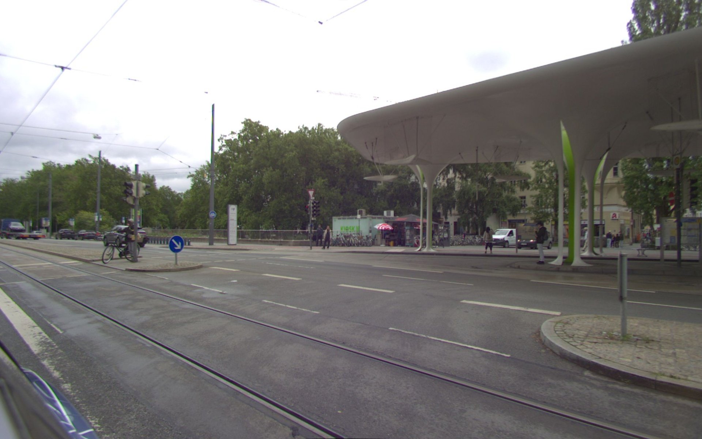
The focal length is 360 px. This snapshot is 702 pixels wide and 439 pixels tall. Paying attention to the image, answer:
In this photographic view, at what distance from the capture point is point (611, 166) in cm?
2218

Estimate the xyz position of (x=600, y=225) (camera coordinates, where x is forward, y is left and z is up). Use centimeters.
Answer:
(2243, -1571, -47)

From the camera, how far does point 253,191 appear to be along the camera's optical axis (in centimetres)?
6713

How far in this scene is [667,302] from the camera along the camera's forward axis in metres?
7.61

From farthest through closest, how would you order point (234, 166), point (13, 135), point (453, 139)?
point (234, 166), point (453, 139), point (13, 135)

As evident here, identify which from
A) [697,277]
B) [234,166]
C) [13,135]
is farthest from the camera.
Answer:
[234,166]

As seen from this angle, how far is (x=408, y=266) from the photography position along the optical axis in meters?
15.3

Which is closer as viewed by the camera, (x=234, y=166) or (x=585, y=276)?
(x=585, y=276)

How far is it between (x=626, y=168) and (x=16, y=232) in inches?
3190

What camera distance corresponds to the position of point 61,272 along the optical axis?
11.6 m

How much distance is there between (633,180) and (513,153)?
22902 mm

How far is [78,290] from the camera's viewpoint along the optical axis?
833 cm

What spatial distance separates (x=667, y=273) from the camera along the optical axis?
13266 mm

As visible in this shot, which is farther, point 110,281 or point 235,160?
point 235,160

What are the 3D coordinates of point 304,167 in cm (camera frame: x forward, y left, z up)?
(6578, 744, 893)

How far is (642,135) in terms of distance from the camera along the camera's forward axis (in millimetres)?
19963

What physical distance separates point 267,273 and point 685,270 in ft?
48.7

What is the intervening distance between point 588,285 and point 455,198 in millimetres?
44895

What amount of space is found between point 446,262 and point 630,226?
50.2 metres

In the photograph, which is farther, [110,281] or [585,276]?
[585,276]

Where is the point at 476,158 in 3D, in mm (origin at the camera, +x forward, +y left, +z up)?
(25562, -9216, 4035)

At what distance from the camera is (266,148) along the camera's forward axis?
77.1 m

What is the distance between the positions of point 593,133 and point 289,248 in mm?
19927
